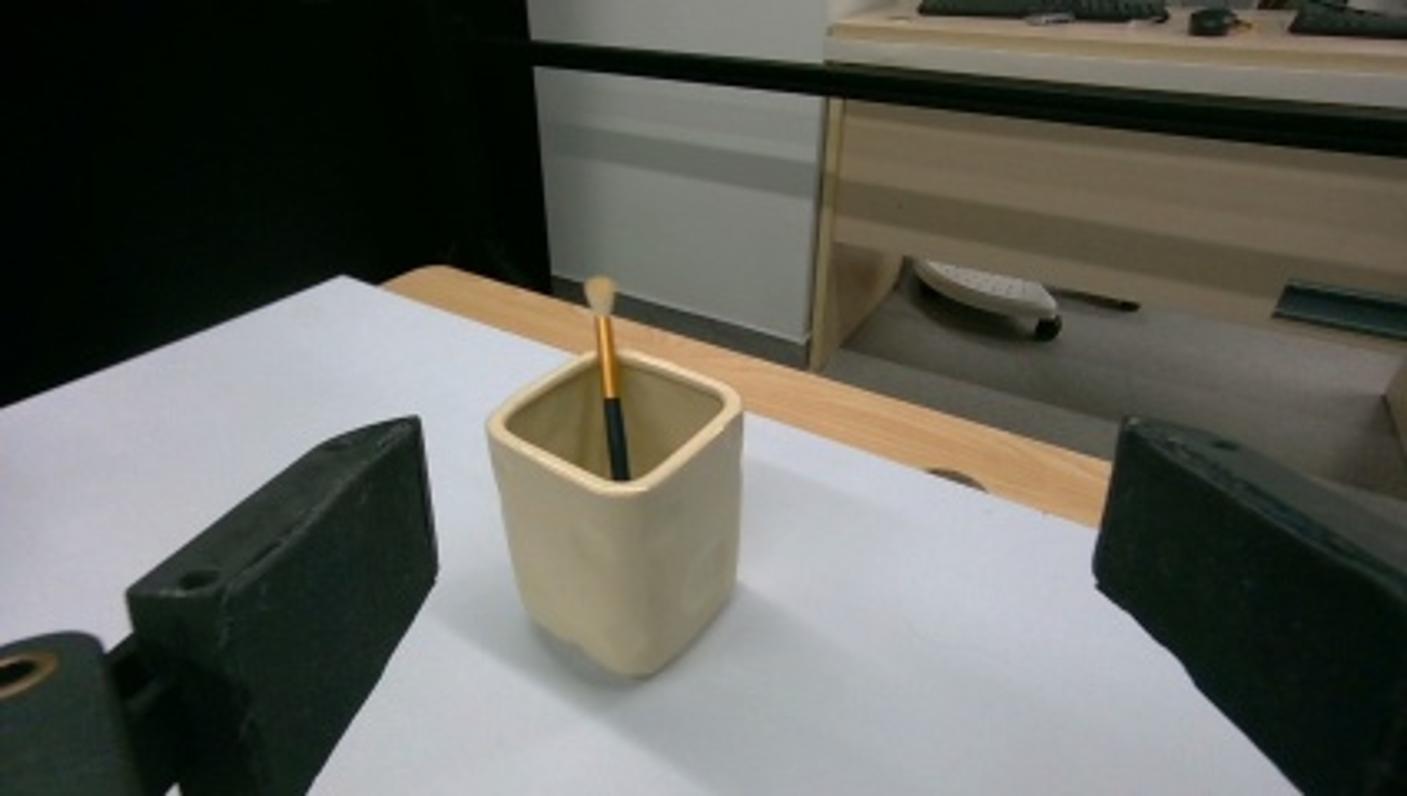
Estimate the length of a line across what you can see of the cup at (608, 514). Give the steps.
Actual size ≈ 9.3 cm
Opposite edges: (502, 514), (738, 514)
Apparent size = 738 − 502 = 236 px
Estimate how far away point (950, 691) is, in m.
0.293
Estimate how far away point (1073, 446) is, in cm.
145.9
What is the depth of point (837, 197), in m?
1.468
